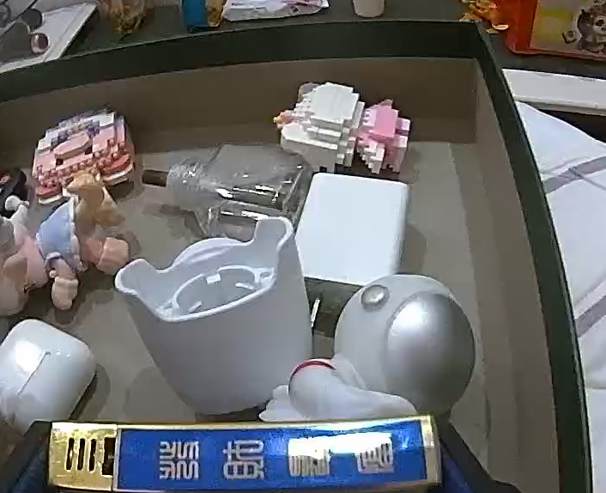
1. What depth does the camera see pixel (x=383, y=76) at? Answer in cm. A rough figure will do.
around 23 cm
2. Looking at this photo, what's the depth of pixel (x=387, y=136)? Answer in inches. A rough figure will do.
around 9 in
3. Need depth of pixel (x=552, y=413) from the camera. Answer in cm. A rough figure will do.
around 13 cm
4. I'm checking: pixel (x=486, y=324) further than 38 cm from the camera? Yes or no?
no
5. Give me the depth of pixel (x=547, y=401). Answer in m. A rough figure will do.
around 0.13 m
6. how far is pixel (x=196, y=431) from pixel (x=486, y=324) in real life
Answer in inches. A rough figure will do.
around 5 in
